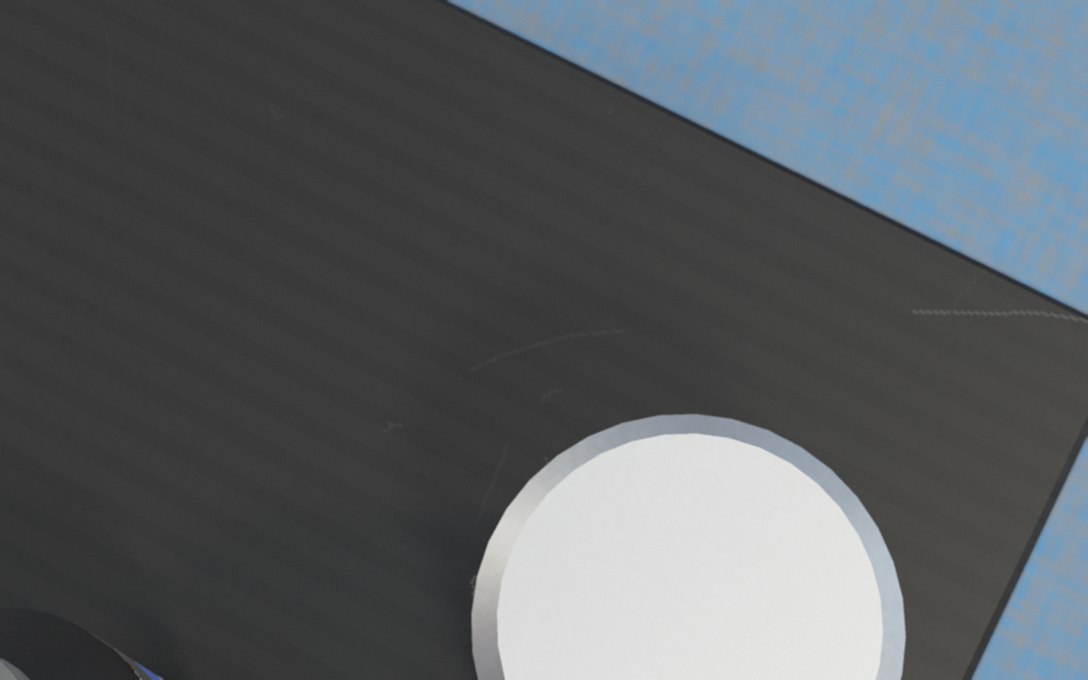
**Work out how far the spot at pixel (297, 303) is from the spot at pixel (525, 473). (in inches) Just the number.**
2.4

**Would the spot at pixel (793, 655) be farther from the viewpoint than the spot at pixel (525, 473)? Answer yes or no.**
No.

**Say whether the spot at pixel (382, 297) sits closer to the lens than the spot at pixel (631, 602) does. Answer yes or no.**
No.

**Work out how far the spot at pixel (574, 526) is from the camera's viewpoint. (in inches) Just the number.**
13.3

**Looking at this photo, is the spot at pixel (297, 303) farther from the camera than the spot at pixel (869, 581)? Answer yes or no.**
Yes.

